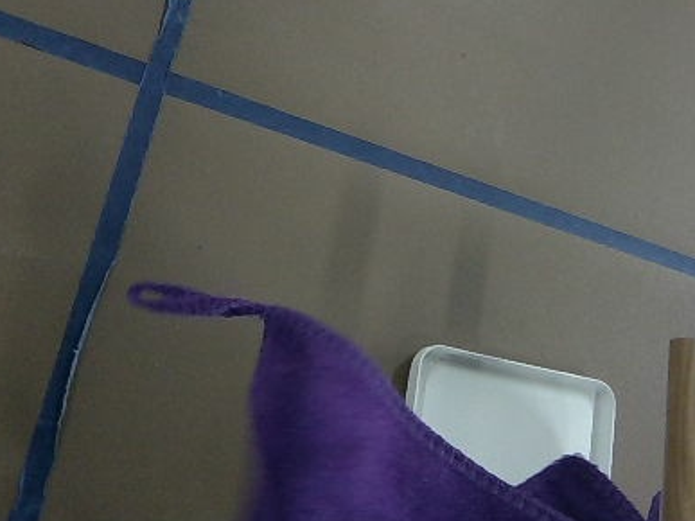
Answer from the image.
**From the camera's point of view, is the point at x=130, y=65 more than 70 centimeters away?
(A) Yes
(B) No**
B

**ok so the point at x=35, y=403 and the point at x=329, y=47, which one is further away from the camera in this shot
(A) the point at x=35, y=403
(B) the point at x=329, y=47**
B

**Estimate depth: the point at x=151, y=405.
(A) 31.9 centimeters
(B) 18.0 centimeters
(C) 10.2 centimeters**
A

